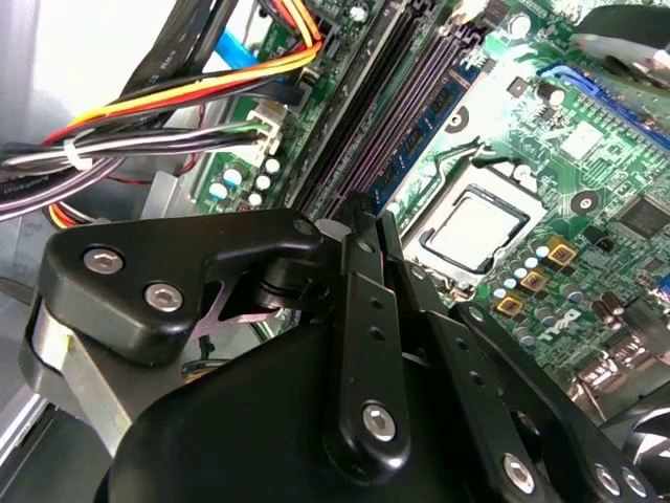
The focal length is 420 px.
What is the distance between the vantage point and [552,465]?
0.287 ft

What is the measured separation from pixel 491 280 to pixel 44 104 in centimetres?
23.0

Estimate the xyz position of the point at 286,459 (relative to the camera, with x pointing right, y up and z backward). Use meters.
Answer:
(-0.007, -0.031, -0.060)

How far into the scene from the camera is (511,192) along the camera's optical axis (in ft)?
0.594

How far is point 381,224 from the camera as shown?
15.2 centimetres

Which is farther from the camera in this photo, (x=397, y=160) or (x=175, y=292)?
(x=397, y=160)

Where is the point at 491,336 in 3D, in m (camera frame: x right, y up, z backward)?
(0.043, -0.024, -0.114)

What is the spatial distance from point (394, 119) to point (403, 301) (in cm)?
8.3

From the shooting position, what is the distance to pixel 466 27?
138 mm

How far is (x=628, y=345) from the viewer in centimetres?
22.9

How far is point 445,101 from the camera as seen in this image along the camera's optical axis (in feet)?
0.507

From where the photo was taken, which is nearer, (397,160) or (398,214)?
(397,160)

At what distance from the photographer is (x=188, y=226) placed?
0.094 metres

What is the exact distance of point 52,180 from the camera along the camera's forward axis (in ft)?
0.425

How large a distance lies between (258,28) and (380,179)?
2.99 inches

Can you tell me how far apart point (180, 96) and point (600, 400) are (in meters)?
0.267

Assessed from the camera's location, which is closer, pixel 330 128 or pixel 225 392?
pixel 225 392

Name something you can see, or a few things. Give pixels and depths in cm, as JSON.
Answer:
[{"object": "ram", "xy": [418, 126], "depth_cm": 16.4}]
